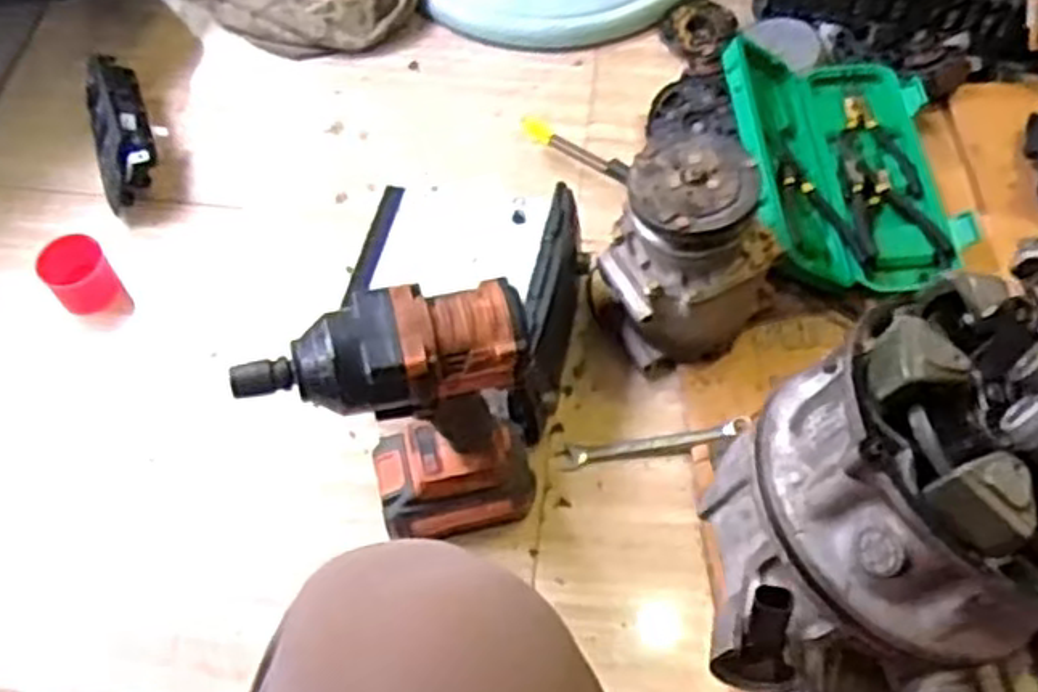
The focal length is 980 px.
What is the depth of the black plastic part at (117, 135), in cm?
108.2
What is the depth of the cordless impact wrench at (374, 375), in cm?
72.9
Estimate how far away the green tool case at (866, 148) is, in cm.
97.1
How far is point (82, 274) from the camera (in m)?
0.96
